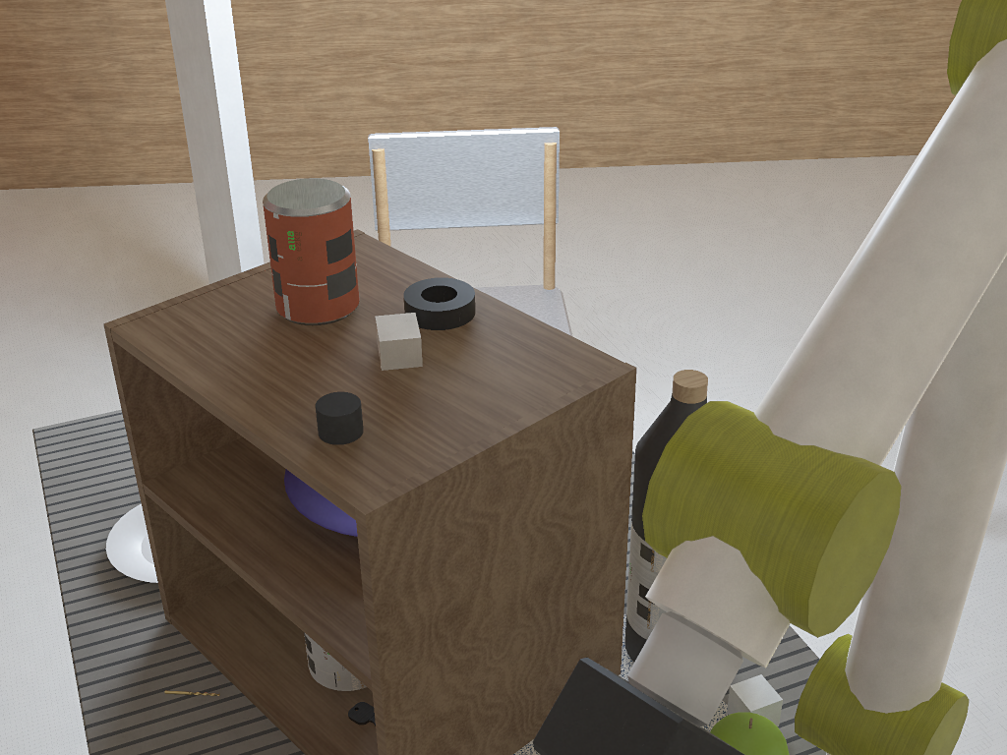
The distance between the lens and the cube located at (755, 699) is one hundred eleven centimetres.
From the lens, the key located at (362, 714) is about one hundred thirteen centimetres away.
Between pixel (113, 177) and the block located at (398, 341), the one closer to the camera is the block located at (398, 341).
Looking through the camera, pixel (608, 252) is about four hundred eleven centimetres away.
Comparing pixel (241, 176) with pixel (487, 726), the object at greater depth is pixel (241, 176).
Seen from the camera, pixel (171, 614) lies at a depth of one hundred twenty-five centimetres.
Pixel (469, 260) is at a depth of four hundred seven centimetres.
